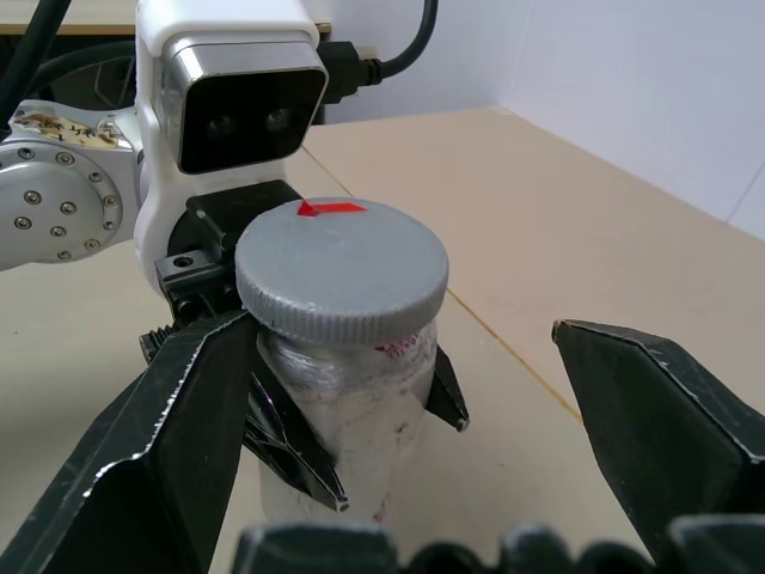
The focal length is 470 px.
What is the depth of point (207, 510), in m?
0.068
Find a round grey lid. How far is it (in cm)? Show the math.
Pixel: (354, 278)
Opposite edges: (237, 271), (447, 271)
Span in the image = 447 - 237 = 210 px
Real span: about 4.6 cm
Depth = focal length * real span / span in the image = 470 * 4.6 / 210 = 10.3 cm
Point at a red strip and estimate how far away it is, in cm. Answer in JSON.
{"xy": [308, 209], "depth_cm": 12.9}
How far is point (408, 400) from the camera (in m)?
0.116
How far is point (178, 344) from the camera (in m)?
0.073
